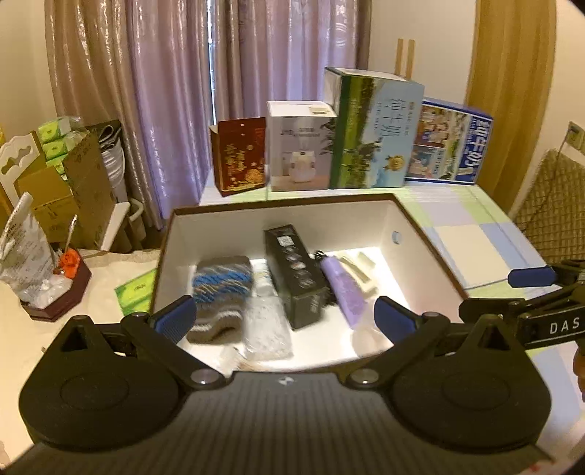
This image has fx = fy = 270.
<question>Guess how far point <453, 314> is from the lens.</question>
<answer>~0.275 metres</answer>
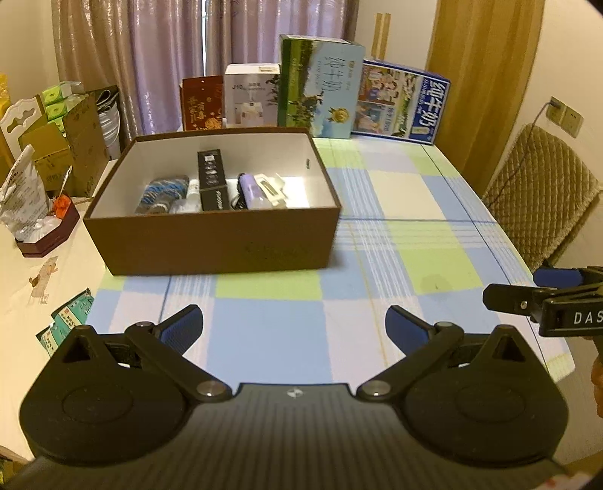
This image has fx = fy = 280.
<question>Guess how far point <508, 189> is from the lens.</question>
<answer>~0.857 metres</answer>
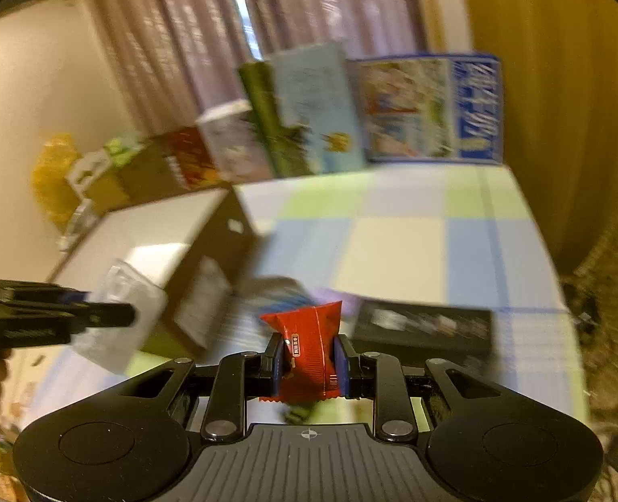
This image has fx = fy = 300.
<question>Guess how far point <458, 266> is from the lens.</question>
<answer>~0.361 metres</answer>
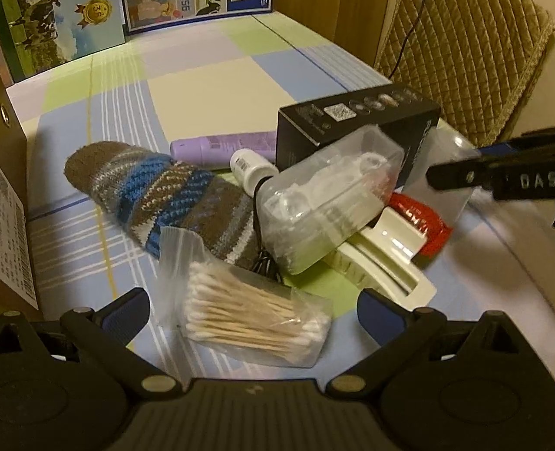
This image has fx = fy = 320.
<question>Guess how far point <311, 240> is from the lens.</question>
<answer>~0.167 metres</answer>
